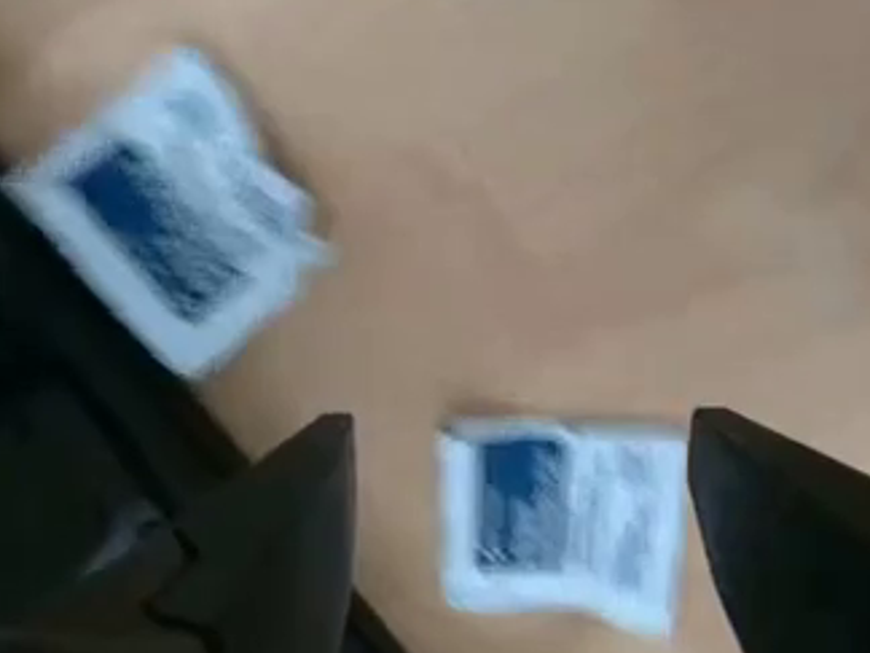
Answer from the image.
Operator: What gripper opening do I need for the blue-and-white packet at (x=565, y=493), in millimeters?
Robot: About 49 mm, judging by the image.
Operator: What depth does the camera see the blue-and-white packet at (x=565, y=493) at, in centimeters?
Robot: Depth: 17.6 cm.
